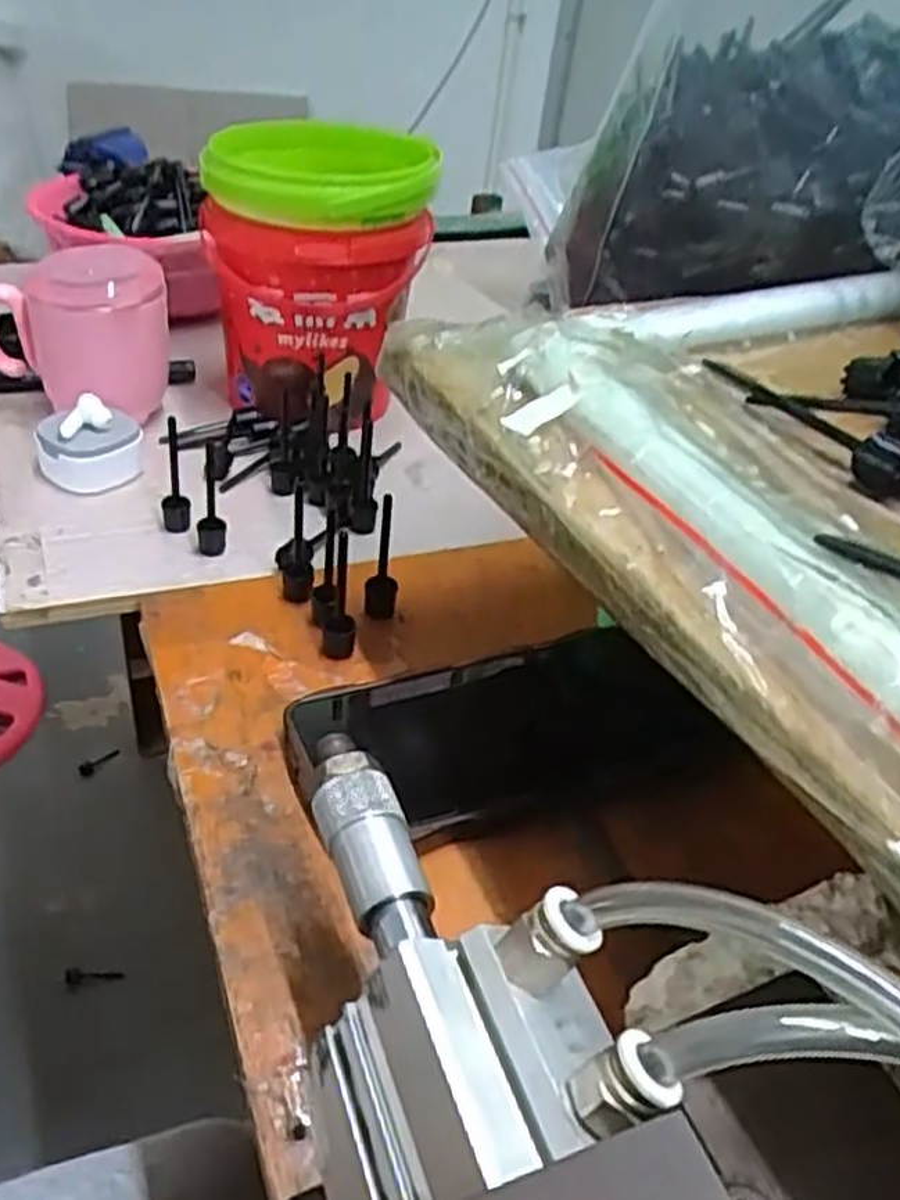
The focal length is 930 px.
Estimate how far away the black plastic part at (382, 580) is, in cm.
42.4
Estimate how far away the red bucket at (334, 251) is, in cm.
57.8
